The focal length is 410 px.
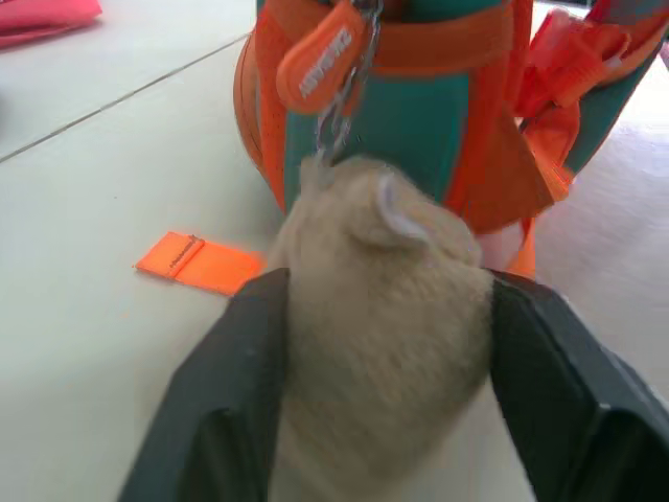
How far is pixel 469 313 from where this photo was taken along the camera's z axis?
0.081 meters

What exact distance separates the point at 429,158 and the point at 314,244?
40mm

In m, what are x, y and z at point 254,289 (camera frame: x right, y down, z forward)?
(-0.016, 0.008, 0.085)

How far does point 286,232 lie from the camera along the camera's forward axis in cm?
10.5

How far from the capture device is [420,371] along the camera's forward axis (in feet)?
0.254

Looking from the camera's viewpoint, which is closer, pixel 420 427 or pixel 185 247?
pixel 420 427

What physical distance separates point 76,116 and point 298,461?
0.236 metres

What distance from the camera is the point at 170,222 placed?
0.168 meters

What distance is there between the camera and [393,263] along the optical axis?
0.266ft

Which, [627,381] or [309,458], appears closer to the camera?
[627,381]

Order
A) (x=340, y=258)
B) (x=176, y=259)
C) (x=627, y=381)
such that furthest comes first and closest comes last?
1. (x=176, y=259)
2. (x=340, y=258)
3. (x=627, y=381)

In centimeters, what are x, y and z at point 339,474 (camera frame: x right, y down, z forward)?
(0.1, 4.6, 8.4)

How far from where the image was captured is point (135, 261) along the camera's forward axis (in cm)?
15.1

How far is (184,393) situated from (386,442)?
41mm

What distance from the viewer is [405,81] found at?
0.286 feet

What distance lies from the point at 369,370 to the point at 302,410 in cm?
1.9

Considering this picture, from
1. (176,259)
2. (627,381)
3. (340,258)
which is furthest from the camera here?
(176,259)

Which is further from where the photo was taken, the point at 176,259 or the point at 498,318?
the point at 176,259

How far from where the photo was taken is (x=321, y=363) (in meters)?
0.081

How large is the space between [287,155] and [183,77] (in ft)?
0.707

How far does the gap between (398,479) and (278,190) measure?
3.32 inches

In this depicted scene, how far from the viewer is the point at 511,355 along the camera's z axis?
7.7 centimetres

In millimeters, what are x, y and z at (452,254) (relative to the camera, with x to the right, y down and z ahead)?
(25, 0, 87)
